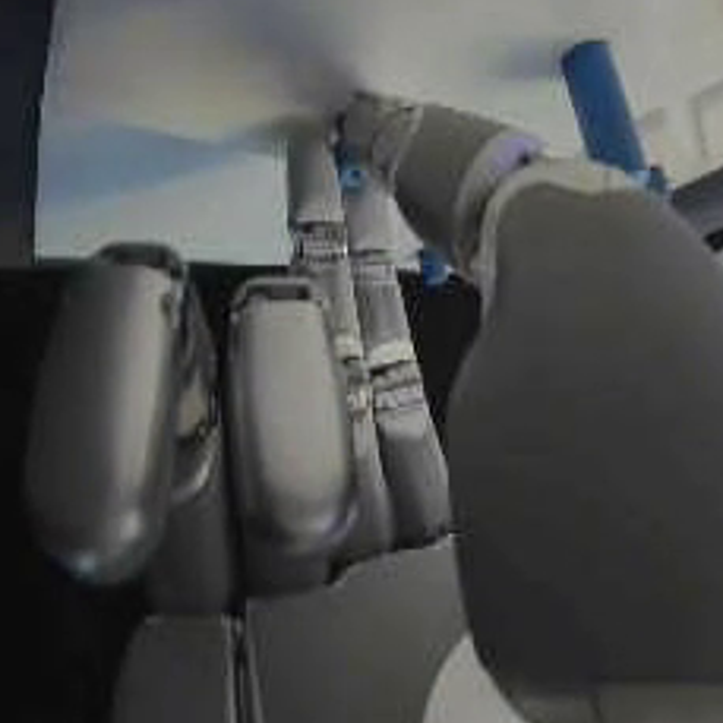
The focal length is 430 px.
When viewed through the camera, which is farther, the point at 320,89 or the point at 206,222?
the point at 206,222

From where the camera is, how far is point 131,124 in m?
0.104

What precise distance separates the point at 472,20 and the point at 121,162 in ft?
0.362

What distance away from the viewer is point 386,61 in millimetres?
104

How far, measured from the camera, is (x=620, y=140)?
0.301 ft

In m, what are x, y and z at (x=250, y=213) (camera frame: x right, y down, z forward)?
(-0.049, -0.050, 0.179)

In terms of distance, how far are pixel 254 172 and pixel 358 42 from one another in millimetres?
62

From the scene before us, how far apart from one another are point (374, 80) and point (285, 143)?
3.4 centimetres

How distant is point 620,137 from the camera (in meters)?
0.092

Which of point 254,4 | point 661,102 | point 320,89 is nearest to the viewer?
point 254,4

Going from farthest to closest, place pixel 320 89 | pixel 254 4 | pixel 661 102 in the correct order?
pixel 661 102 → pixel 320 89 → pixel 254 4

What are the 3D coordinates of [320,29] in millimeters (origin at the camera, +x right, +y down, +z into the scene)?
(-12, -62, 90)

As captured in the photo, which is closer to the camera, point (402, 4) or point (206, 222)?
point (402, 4)

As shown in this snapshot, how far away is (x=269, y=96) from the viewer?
4.22 inches

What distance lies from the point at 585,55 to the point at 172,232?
17.2 cm

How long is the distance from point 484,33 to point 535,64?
26 mm

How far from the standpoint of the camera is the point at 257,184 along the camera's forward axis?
155mm

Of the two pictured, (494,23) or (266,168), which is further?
(266,168)

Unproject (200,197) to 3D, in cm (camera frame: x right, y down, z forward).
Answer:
(-6.3, -4.8, 15.6)

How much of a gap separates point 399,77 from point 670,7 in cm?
9.2

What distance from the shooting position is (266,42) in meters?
0.089

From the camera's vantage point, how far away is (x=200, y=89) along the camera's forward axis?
3.87 inches

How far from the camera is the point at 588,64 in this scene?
3.76 inches
